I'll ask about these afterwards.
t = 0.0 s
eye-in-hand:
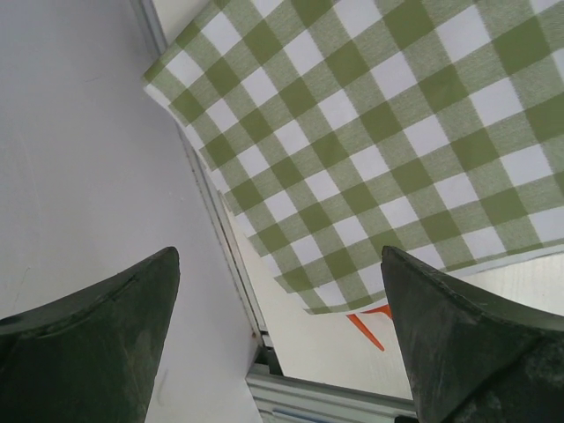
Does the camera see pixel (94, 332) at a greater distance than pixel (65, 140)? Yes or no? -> No
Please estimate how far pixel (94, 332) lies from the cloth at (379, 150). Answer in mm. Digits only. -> 243
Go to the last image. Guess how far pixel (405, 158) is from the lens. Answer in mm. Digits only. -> 271
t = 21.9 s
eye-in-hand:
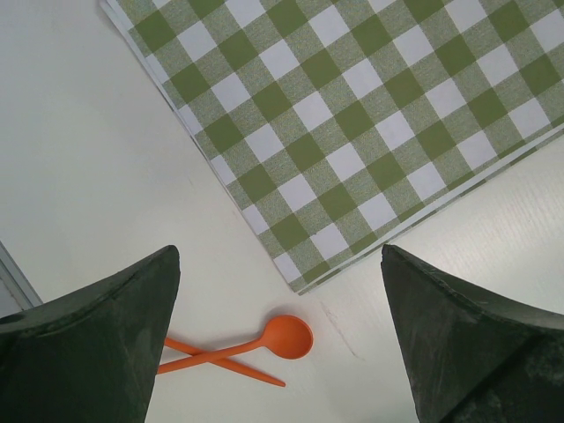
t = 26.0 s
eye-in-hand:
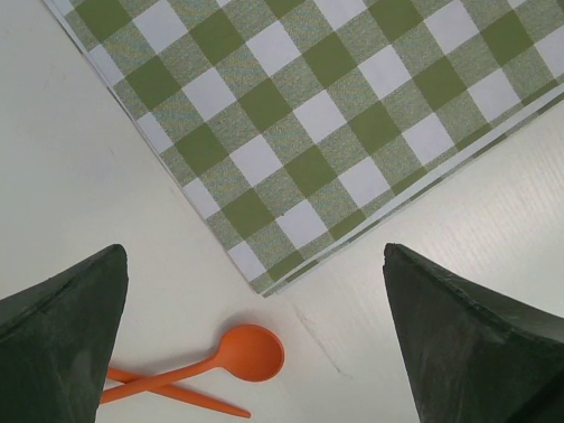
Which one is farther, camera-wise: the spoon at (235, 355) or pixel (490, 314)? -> spoon at (235, 355)
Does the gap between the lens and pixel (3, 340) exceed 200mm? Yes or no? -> No
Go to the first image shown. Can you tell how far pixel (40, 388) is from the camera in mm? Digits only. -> 65
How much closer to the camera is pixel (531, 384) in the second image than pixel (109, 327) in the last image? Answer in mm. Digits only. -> 68
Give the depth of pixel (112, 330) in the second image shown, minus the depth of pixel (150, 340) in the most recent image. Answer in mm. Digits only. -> -202
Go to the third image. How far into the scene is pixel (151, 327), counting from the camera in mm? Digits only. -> 292
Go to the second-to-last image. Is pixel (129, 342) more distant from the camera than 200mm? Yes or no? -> No
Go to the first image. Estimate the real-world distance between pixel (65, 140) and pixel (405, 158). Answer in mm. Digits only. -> 288
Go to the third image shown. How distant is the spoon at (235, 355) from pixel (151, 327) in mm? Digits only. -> 60
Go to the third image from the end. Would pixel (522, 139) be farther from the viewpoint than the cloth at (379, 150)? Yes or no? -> No
